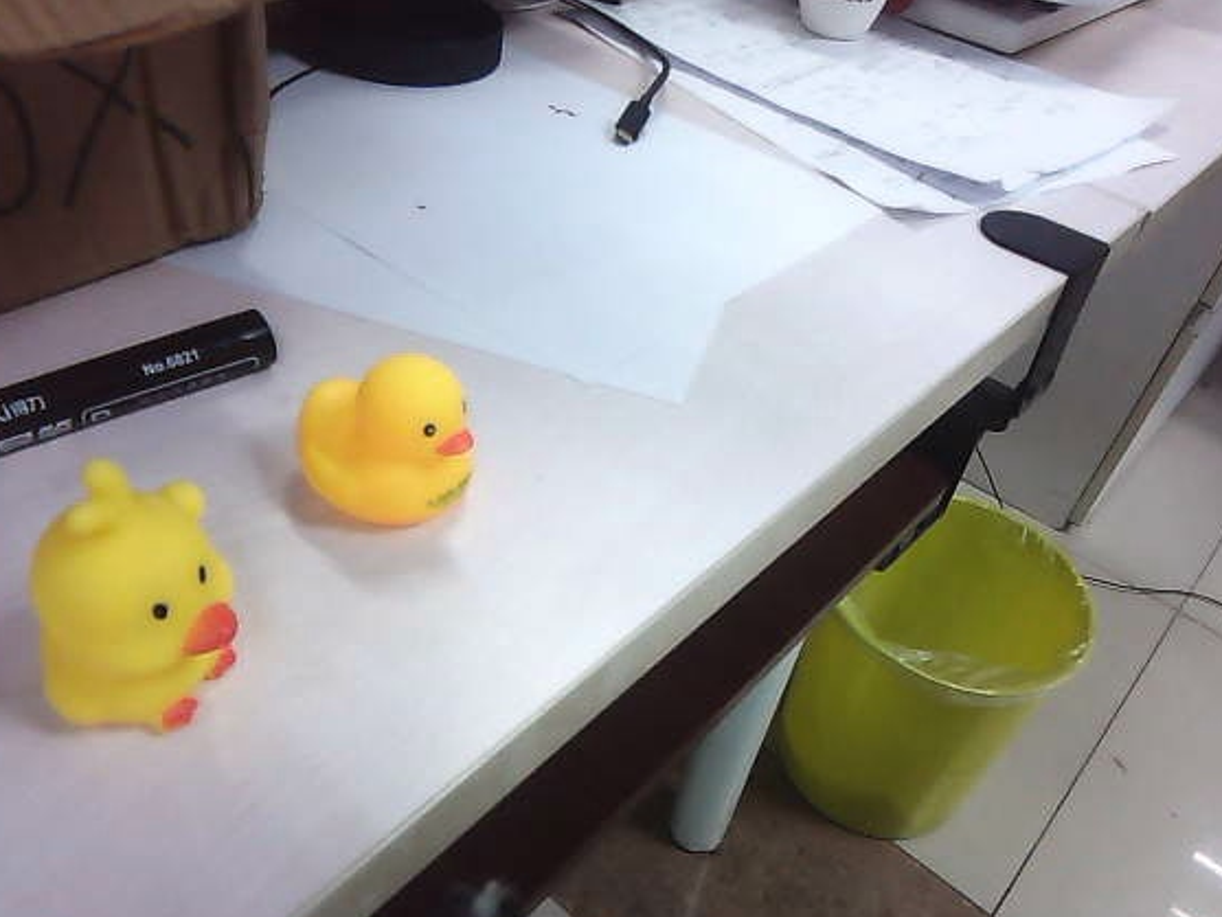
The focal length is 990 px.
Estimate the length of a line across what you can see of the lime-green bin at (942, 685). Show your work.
Physical span ~ 34.5 cm
Edges: (812, 803), (1045, 532)
Span in the image = sqrt((1045 - 812)**2 + (803 - 532)**2) = 357 px
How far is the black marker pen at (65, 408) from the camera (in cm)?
27.1
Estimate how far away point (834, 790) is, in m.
0.973
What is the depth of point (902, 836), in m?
0.994
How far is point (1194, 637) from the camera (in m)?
1.244
